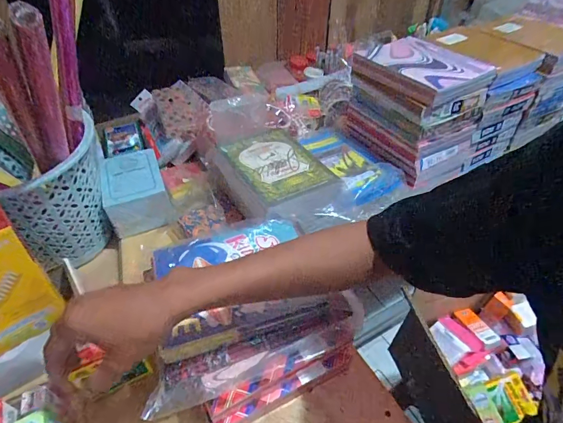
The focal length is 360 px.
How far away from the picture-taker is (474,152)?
79.5cm

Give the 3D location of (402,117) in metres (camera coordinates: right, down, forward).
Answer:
(0.225, -0.175, 0.672)

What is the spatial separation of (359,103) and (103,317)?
25.08 inches

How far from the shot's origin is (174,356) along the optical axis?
16.83 inches

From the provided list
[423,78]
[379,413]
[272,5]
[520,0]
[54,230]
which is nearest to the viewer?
[379,413]

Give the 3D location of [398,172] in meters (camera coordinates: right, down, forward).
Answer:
(0.226, -0.075, 0.698)

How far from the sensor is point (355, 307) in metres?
0.48

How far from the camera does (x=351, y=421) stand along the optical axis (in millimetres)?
484

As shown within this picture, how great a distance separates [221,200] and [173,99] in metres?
0.32

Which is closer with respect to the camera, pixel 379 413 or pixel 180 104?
pixel 379 413

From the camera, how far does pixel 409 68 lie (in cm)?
66.2

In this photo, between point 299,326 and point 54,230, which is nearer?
point 299,326

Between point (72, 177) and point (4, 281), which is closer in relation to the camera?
point (4, 281)

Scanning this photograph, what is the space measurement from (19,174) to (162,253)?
35.9cm

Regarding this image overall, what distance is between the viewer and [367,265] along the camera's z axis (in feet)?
1.29

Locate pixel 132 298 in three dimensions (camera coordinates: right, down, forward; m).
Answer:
(-0.134, 0.078, 0.324)

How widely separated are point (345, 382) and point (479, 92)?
22.25 inches

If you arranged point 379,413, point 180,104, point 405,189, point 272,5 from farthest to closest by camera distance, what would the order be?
point 272,5 → point 180,104 → point 405,189 → point 379,413

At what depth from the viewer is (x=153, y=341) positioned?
0.33 m

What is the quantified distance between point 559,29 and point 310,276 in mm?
912

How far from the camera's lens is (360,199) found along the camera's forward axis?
67.4cm

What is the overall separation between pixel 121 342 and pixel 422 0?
1.63 m

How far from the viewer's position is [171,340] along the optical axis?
0.43 m
